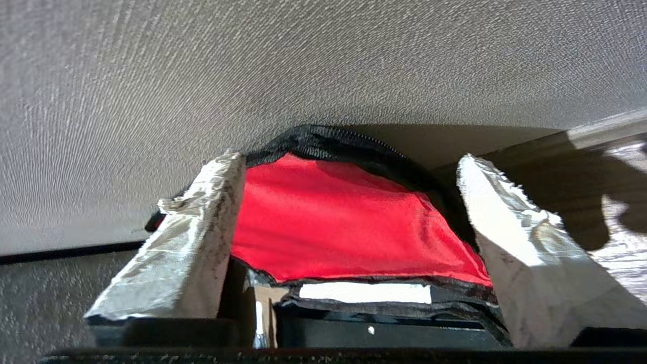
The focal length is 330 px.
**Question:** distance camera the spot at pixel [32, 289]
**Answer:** Approximately 51.1 centimetres.

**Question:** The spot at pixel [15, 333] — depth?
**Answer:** Approximately 48.7 centimetres.

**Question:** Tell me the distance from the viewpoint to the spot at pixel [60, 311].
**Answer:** Approximately 52.6 centimetres.

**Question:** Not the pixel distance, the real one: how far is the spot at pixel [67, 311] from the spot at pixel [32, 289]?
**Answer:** Approximately 6.2 centimetres.

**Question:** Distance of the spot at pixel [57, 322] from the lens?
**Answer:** Approximately 52.1 centimetres.

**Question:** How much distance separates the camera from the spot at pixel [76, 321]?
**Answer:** Approximately 53.7 centimetres.

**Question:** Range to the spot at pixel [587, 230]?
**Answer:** Approximately 30.3 centimetres.

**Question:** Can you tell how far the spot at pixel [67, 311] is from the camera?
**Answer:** Approximately 53.2 centimetres.

